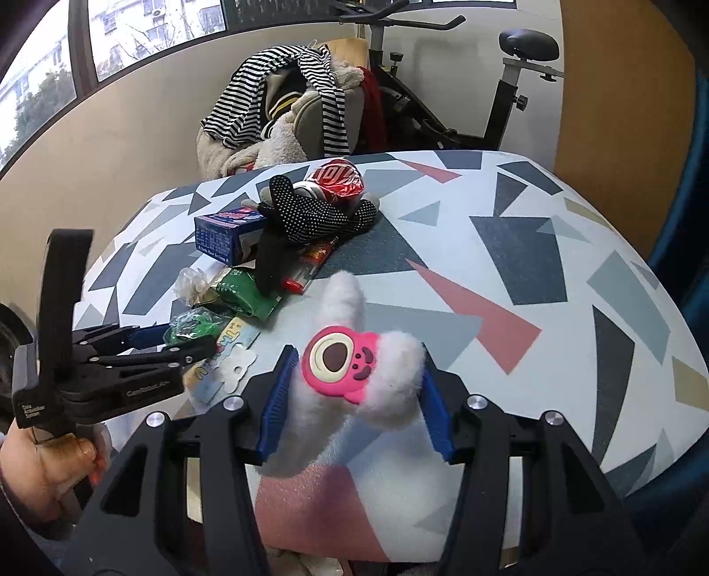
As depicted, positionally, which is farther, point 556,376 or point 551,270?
point 551,270

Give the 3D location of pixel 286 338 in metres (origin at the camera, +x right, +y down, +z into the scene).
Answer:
(-0.056, 0.044, 0.215)

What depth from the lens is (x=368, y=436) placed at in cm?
15.2

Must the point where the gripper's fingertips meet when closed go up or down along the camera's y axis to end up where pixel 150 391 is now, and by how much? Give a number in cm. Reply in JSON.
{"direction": "down", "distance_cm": 2.3}

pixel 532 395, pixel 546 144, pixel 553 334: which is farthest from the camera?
pixel 546 144

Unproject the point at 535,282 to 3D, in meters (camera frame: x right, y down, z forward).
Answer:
(0.168, -0.001, 0.215)

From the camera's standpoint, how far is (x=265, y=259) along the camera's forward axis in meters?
0.230

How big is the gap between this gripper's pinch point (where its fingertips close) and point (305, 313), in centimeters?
11.1

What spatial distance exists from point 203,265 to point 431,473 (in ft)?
1.077

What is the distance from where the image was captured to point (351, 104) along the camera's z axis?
69.1 centimetres

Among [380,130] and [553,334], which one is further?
[380,130]

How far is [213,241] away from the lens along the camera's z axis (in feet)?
0.845

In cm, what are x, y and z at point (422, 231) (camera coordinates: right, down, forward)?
(7.4, -5.9, 29.2)

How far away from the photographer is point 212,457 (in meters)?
0.054

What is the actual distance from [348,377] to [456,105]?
130.4cm

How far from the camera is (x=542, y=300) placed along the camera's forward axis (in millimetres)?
200

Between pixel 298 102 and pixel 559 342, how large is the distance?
73.5cm

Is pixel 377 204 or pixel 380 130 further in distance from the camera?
pixel 380 130

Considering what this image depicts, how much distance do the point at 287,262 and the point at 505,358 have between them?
208 millimetres

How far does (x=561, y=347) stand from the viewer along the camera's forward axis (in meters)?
0.165

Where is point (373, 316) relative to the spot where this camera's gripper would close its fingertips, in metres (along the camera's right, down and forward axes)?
(0.014, -0.011, 0.090)

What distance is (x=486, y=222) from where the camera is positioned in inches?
11.37

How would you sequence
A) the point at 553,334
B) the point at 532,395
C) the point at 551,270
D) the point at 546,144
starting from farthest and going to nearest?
the point at 546,144 → the point at 551,270 → the point at 553,334 → the point at 532,395

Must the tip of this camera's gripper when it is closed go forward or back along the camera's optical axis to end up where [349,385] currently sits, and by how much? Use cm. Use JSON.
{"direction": "back", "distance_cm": 2.6}

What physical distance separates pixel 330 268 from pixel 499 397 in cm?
19.0

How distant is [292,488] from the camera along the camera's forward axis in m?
0.130

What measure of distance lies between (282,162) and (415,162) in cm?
35.5
